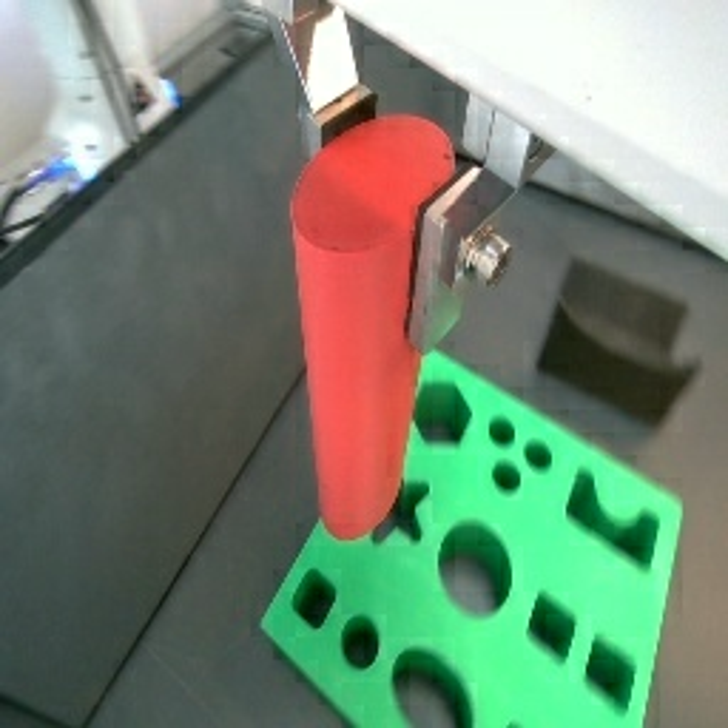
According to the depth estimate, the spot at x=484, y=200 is 111 mm from the camera.
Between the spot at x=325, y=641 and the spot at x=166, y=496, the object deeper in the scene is the spot at x=166, y=496.
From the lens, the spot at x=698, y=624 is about 342 mm away.
